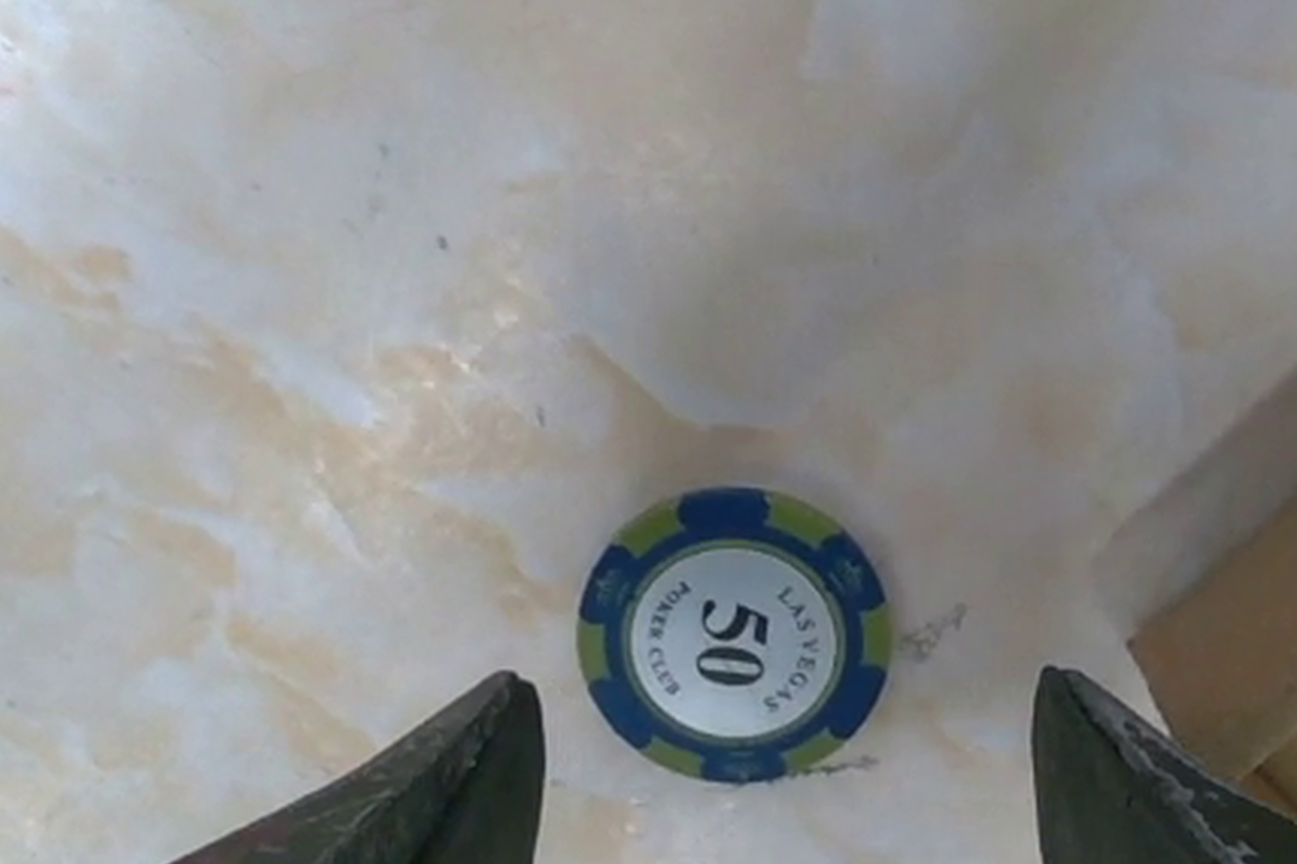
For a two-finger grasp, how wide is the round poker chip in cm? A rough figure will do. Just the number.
4

